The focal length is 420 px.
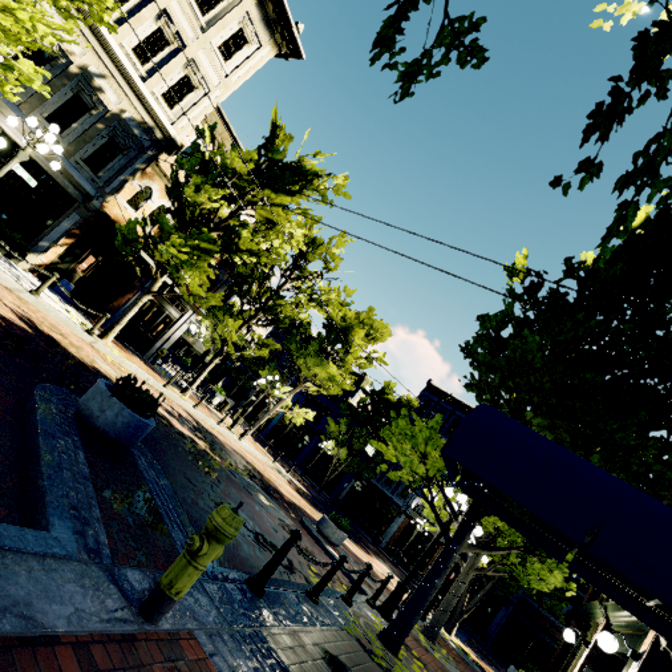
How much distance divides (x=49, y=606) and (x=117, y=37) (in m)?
16.9

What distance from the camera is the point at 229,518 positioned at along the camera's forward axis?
10.7 ft

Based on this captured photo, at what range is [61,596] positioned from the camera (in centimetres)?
261

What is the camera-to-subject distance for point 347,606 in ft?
27.0

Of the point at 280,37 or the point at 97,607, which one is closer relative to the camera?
the point at 97,607

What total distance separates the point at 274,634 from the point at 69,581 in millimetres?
2729

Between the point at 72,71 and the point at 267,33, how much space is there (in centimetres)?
798

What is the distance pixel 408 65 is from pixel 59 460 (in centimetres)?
546

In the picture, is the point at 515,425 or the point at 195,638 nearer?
the point at 195,638

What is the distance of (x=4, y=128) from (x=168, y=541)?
14302 millimetres

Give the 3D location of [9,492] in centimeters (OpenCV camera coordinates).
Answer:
(-271, 129, 339)

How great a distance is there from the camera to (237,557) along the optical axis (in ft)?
20.6

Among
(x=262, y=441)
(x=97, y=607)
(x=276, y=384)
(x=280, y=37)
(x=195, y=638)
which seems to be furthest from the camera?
(x=262, y=441)

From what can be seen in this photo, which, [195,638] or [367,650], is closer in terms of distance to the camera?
[195,638]

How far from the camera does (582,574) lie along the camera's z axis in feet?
21.6

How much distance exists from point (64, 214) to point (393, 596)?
1598 centimetres

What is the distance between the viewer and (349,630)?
688 cm

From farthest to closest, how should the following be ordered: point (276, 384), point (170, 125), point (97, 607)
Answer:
point (276, 384) → point (170, 125) → point (97, 607)

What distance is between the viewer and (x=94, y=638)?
2573 millimetres

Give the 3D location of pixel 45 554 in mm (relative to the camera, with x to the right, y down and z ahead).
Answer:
(-2009, 1510, 2832)

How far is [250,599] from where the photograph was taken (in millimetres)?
4878

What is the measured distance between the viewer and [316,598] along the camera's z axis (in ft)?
22.1

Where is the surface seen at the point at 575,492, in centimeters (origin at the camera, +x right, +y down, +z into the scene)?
(302, 198, 551)
